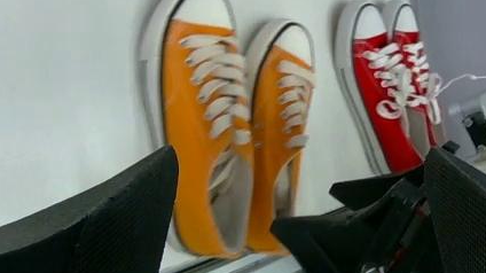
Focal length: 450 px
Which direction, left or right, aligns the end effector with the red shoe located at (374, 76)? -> right
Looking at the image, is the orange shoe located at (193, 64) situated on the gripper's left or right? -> left
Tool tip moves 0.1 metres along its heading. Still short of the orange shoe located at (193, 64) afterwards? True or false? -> True.
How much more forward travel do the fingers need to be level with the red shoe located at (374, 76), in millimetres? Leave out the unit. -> 324
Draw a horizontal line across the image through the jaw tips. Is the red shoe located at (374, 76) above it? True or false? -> True.
